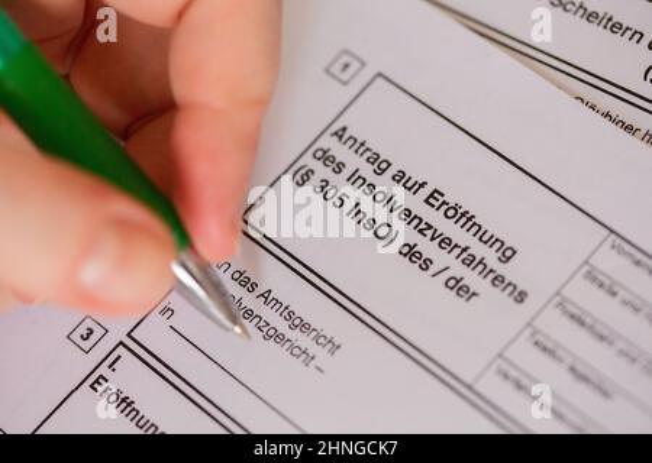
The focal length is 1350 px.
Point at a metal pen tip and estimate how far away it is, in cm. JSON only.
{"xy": [206, 291], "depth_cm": 19.1}
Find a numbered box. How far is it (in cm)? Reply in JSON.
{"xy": [87, 334], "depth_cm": 21.7}
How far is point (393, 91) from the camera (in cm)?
23.0
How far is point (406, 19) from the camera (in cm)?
23.8
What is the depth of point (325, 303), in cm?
21.4
